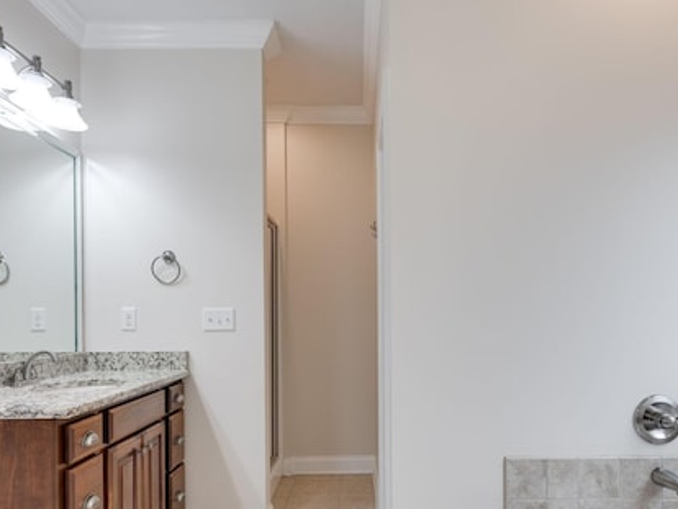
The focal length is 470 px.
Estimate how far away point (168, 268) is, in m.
2.44
